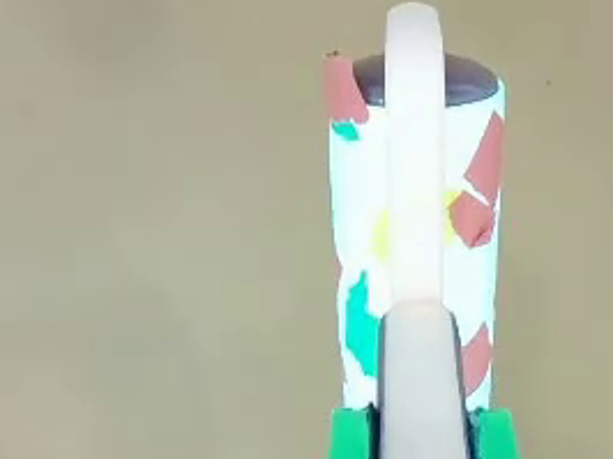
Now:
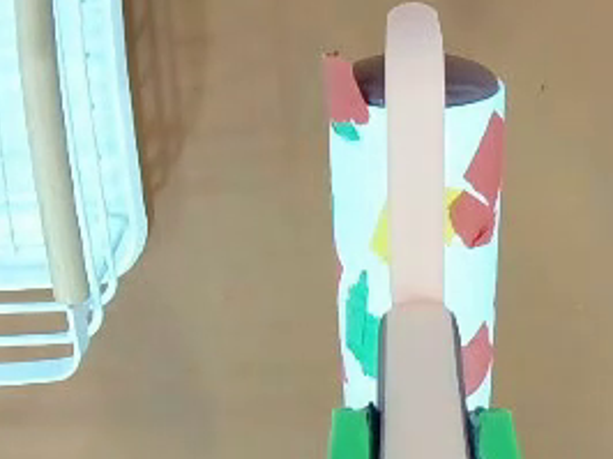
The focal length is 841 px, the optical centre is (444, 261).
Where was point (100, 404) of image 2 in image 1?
[96, 402]
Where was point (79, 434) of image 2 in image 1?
[76, 432]
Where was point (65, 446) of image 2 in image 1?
[62, 443]
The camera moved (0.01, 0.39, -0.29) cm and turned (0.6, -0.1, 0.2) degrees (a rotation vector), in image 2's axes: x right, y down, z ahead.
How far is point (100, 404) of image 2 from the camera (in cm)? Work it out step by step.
Match in image 1: (96, 402)
Lens distortion: too large to triangulate
Estimated depth ~ 46.8 cm
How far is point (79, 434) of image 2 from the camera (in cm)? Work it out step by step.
Match in image 1: (76, 432)
Lens distortion: too large to triangulate
Estimated depth ~ 47.5 cm
